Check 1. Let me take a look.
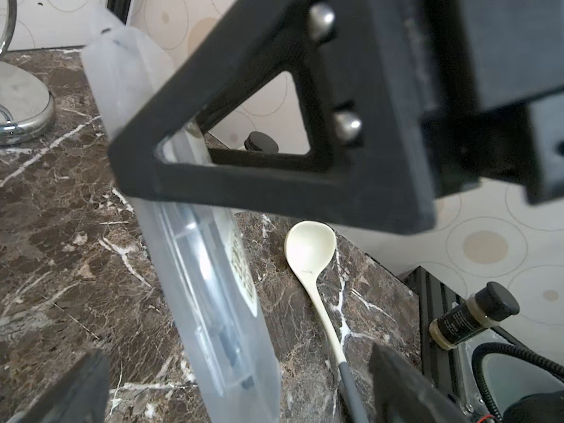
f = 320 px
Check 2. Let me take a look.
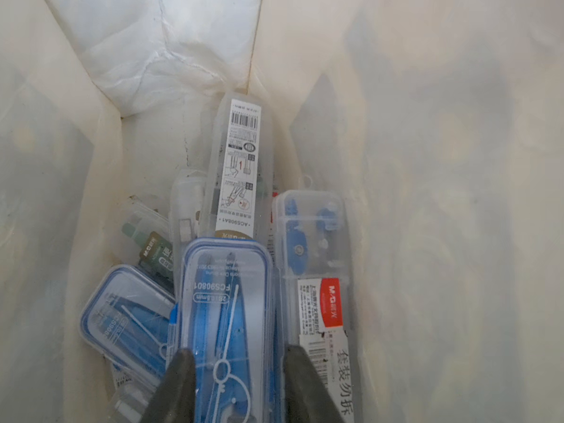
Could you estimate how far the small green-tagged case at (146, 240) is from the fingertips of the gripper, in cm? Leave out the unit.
16
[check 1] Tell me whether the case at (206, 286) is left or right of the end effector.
left
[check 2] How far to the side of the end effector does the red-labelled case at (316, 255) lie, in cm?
5 to the right
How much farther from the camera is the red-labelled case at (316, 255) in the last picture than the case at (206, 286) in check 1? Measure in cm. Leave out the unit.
9
